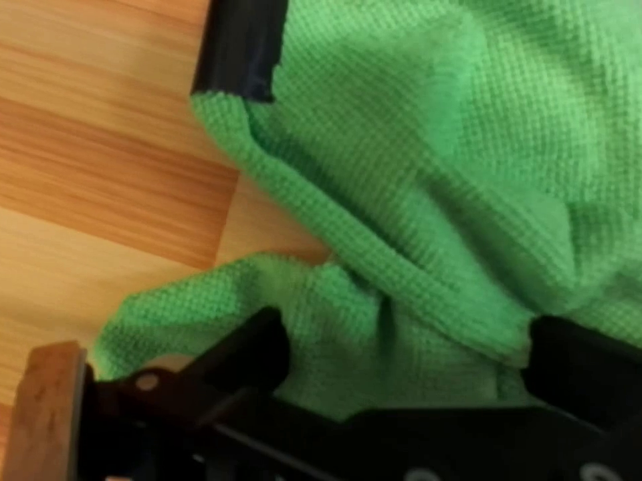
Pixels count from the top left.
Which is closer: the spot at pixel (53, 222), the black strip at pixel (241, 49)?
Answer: The black strip at pixel (241, 49).
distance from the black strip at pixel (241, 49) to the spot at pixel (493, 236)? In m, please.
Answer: 0.084 m.
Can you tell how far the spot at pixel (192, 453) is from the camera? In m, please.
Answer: 0.086 m.
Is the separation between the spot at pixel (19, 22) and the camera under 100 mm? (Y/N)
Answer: N.
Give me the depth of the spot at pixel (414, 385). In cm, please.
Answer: 9.4 cm.
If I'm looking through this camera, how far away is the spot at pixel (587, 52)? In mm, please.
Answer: 124 mm.
